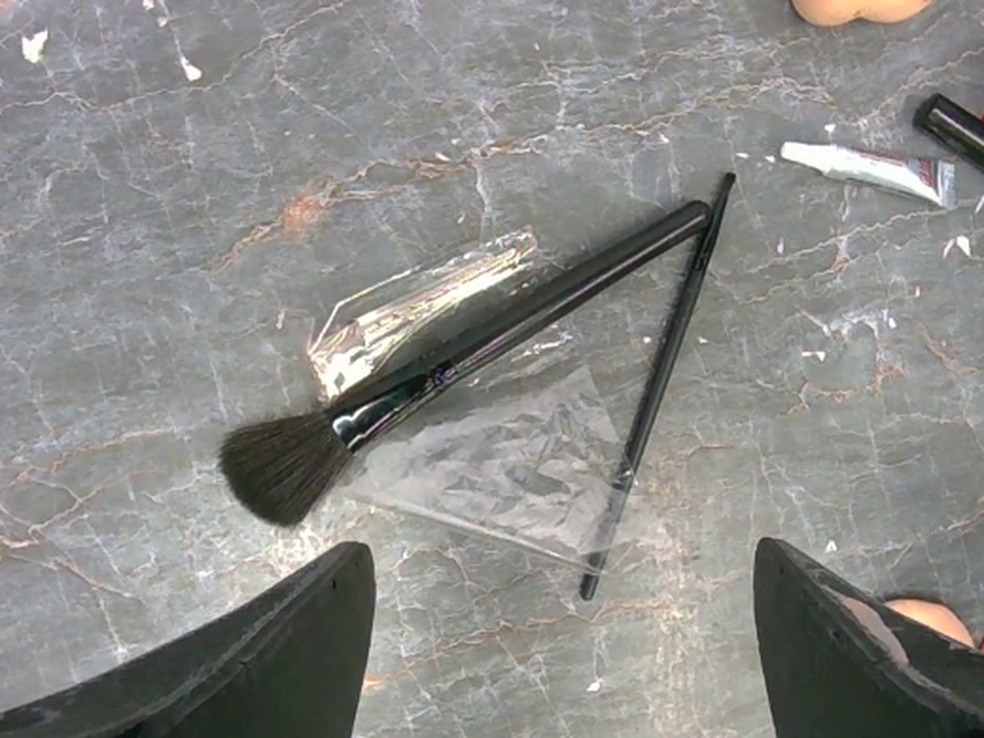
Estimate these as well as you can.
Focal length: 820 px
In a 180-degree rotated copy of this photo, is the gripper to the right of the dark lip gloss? yes
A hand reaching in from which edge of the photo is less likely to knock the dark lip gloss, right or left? left
